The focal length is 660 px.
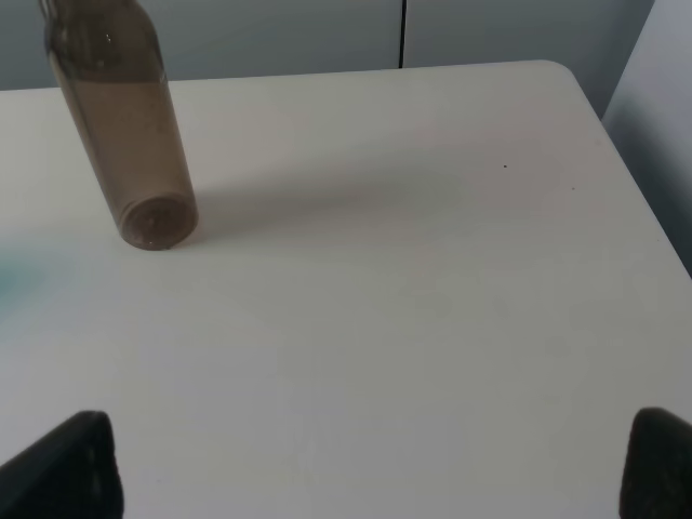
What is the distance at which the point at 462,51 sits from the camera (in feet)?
2.444

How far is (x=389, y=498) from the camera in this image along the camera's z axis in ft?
1.176

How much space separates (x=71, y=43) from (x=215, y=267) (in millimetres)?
178

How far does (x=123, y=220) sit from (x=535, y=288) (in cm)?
29.5

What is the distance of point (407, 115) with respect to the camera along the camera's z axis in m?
0.599

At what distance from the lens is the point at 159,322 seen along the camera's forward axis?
1.458ft

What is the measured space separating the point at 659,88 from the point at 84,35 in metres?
0.554

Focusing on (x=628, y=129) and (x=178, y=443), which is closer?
(x=178, y=443)

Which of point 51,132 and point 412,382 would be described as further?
point 51,132

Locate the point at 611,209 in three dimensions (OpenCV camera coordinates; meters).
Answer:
(0.205, -0.040, 0.516)

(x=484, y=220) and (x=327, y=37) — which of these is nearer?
(x=484, y=220)

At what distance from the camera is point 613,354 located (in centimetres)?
42.3

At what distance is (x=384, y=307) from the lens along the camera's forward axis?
0.449 meters

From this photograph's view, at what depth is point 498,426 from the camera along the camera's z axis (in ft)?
1.269

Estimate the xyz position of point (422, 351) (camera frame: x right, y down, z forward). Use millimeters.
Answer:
(48, 59, 424)

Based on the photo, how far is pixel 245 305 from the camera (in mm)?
453

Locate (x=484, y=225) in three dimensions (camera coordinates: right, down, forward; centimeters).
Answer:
(10.4, -2.7, 50.3)

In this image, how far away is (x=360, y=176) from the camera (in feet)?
1.782

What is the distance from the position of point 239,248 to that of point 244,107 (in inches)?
6.76

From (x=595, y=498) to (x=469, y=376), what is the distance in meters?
0.095

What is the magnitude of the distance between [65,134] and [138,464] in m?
0.331
